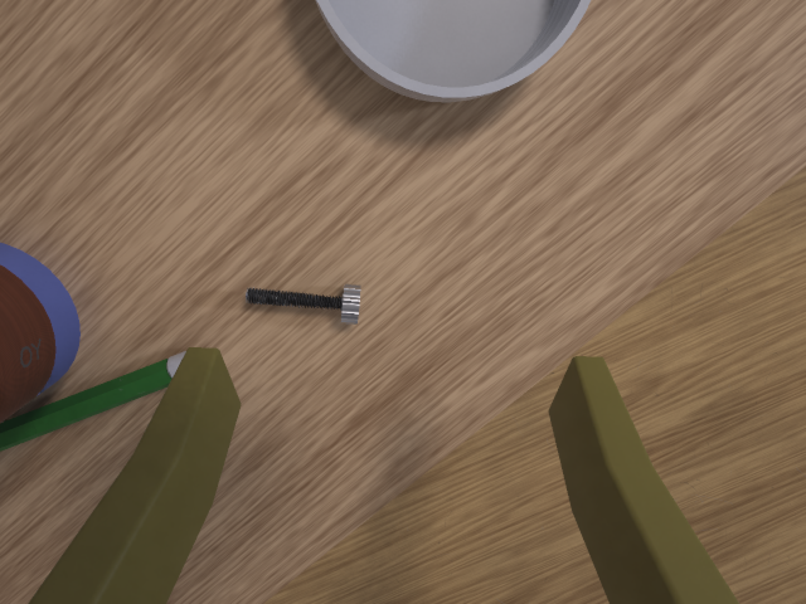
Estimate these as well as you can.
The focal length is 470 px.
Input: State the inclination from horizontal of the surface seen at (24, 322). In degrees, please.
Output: 90 degrees
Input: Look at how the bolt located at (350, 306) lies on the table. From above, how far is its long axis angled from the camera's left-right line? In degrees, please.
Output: 7 degrees
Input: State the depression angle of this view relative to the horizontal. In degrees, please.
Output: 73 degrees
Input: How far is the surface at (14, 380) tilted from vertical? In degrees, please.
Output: 0 degrees
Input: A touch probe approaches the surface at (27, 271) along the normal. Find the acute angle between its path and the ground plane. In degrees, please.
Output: 0 degrees
